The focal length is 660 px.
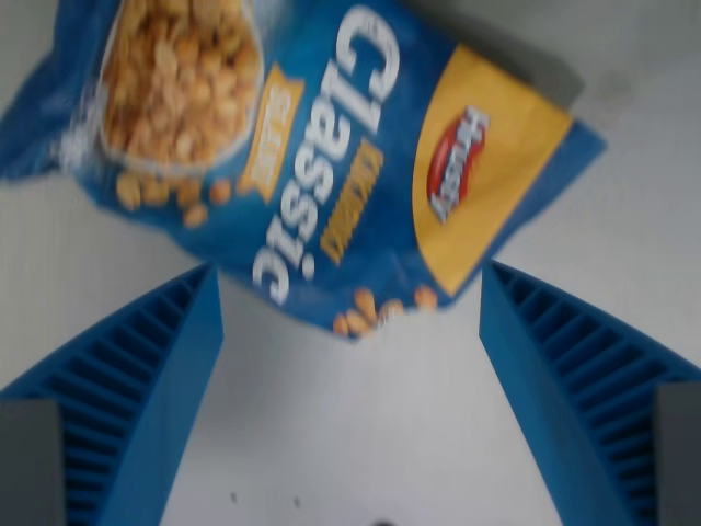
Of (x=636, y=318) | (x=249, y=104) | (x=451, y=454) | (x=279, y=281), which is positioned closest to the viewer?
(x=249, y=104)

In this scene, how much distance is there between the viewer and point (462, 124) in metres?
0.273

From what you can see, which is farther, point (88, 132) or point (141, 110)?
point (141, 110)

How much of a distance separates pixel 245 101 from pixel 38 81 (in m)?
0.079

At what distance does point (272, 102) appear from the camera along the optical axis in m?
0.281

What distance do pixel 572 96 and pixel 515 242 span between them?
0.231ft

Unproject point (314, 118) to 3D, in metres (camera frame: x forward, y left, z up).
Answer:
(0.281, 0.017, 0.064)

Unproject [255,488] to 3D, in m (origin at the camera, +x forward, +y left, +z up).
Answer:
(0.375, 0.056, -0.123)

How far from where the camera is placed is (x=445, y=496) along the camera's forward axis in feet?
1.247

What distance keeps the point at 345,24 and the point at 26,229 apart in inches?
6.95

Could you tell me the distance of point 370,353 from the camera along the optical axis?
342mm

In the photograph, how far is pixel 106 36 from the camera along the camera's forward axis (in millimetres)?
249

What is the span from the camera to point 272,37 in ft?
0.890

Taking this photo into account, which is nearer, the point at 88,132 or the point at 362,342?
the point at 88,132

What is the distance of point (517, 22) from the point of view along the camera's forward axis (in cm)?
28.4

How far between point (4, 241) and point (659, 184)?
12.14 inches

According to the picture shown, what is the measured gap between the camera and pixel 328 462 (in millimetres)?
369

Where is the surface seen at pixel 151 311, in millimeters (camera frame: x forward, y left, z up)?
(128, 39, -8)

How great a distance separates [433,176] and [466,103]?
32 mm

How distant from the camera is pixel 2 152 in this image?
26.0cm

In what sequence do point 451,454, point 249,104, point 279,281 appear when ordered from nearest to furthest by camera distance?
point 249,104, point 279,281, point 451,454

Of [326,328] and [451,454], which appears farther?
[451,454]

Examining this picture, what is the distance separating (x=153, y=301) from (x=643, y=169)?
10.01 inches
